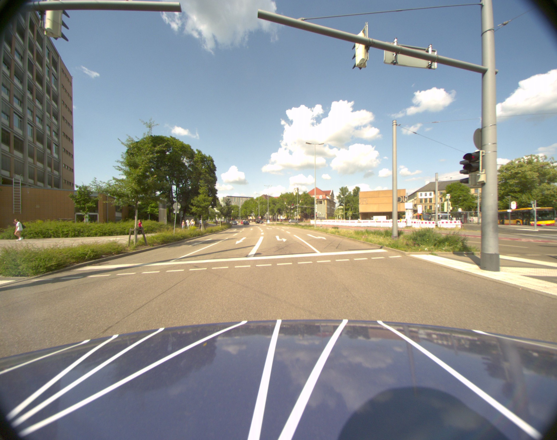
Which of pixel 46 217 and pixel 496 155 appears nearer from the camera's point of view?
pixel 496 155

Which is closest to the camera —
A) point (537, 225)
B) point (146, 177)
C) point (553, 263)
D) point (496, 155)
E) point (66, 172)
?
point (496, 155)

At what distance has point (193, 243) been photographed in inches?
594

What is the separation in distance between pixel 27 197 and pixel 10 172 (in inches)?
580

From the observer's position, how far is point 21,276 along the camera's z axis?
5.85m

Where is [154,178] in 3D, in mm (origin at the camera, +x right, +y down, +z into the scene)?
(-7748, -2693, 12089)

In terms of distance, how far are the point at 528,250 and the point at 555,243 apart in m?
4.71

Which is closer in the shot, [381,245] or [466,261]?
[466,261]

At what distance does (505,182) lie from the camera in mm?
64352

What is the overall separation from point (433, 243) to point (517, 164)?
85589 millimetres

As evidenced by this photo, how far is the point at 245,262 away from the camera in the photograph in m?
7.74

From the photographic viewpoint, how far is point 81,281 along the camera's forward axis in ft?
19.1

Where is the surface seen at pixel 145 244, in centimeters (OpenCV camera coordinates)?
(-805, 133, 1177)

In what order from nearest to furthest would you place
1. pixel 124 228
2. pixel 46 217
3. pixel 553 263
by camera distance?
pixel 553 263 < pixel 124 228 < pixel 46 217

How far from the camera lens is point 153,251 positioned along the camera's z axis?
450 inches

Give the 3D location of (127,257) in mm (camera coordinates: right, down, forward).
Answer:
(-7313, 1694, 9403)

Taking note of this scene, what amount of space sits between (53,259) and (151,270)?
9.95 ft

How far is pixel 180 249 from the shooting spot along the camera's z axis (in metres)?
11.9

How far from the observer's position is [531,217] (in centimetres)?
2911

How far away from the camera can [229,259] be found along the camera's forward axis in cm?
843

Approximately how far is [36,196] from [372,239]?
3375 cm

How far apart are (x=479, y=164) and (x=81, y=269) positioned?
13015 mm

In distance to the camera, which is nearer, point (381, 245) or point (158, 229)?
point (381, 245)
